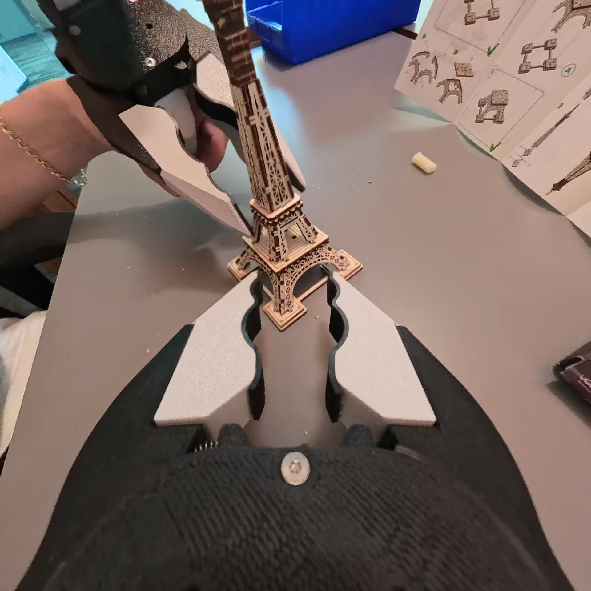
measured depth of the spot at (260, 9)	51.2 centimetres
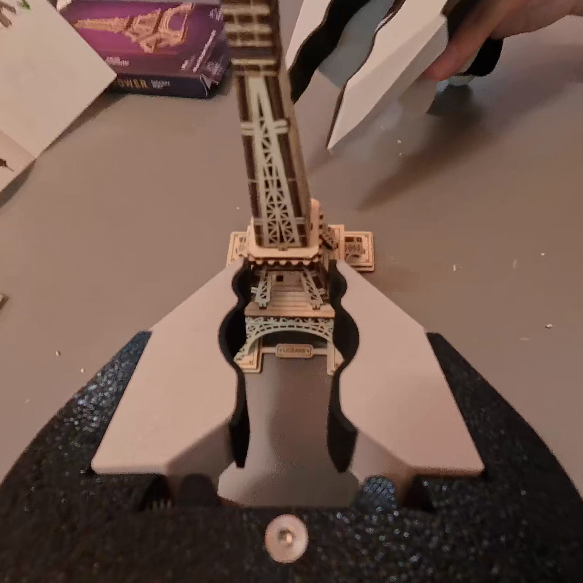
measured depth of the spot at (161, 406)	7.3 centimetres
